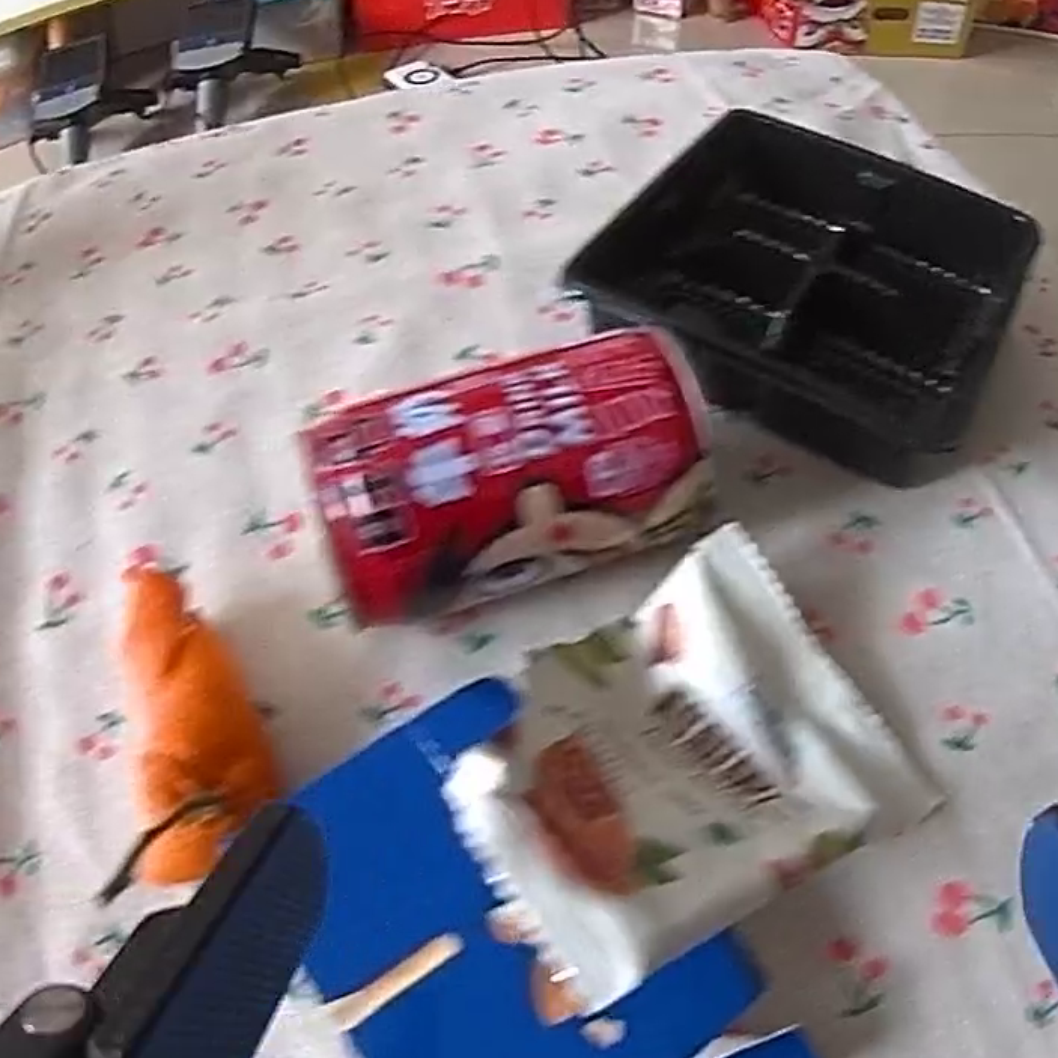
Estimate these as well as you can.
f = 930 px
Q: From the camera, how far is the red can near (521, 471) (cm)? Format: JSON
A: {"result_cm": 18.6}
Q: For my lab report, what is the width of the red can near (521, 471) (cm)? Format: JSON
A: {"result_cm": 4.8}
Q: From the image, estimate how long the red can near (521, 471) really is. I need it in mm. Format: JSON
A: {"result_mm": 82}
